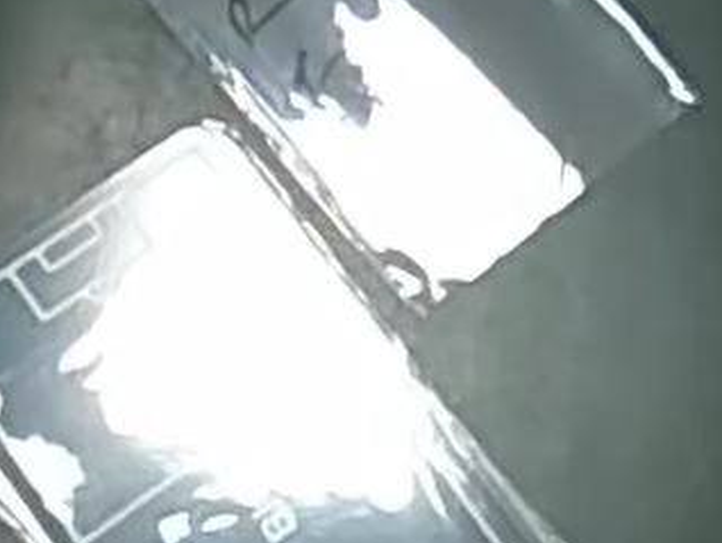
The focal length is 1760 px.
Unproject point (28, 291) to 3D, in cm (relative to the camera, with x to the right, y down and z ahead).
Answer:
(-4.8, 0.3, 26.1)

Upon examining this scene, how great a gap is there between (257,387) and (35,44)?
64mm

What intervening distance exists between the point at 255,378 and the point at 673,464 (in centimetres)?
6.3

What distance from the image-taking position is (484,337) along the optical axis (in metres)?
0.262

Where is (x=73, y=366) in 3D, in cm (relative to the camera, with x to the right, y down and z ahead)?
(-4.1, 1.4, 25.7)

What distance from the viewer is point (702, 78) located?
27.3 cm

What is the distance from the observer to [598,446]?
0.259m

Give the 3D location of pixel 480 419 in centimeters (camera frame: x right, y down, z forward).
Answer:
(1.8, 2.2, 25.9)

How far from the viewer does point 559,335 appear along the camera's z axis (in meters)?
0.263

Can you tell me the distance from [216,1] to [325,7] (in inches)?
0.67

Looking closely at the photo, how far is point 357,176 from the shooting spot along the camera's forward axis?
0.886ft

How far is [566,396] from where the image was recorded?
10.26 inches

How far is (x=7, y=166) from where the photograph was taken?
0.267 metres

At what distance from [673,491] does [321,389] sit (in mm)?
54

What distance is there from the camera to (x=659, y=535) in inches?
10.07

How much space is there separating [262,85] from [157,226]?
28mm

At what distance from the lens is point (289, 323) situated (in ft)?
0.857

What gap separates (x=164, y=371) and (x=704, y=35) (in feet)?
0.328
